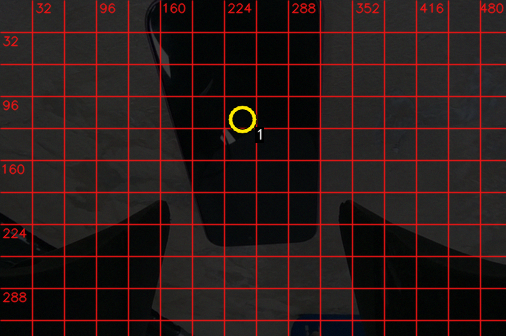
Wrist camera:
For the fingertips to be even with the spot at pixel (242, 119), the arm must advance 0.031 meters.
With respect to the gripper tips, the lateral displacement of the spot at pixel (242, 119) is 0.006 meters left.
